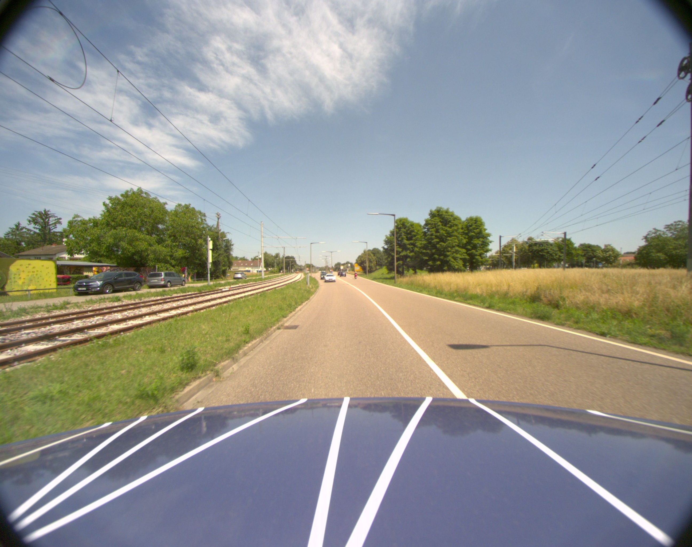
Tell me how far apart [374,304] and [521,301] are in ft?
21.9

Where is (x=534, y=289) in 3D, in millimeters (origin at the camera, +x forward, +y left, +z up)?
(9908, -7637, -562)

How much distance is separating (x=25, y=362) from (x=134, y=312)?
6.07 metres

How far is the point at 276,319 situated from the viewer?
8099 mm

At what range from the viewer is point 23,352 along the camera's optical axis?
207 inches

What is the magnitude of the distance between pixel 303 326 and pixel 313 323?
500 mm

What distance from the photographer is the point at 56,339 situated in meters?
5.94

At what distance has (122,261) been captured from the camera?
40.4 metres

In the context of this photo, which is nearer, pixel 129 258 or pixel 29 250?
pixel 129 258

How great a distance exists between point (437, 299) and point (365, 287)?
14932 millimetres

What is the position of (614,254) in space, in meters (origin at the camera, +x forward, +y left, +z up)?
(42.98, -47.18, 3.84)

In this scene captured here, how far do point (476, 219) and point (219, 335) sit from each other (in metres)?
42.5

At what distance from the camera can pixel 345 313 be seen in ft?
33.1

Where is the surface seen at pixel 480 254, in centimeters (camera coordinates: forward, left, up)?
(3748, -2059, 336)

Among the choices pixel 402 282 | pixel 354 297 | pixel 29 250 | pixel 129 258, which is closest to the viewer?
pixel 354 297

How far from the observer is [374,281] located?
145ft

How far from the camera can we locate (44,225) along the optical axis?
247 feet

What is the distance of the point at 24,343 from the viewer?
591 centimetres

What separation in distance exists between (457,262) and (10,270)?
155 feet

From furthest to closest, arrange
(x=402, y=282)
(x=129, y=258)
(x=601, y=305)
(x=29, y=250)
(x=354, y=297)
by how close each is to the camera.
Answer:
1. (x=29, y=250)
2. (x=129, y=258)
3. (x=402, y=282)
4. (x=354, y=297)
5. (x=601, y=305)

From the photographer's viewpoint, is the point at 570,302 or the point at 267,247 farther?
the point at 267,247

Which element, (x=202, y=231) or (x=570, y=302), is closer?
(x=570, y=302)

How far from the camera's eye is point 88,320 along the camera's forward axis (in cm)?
837
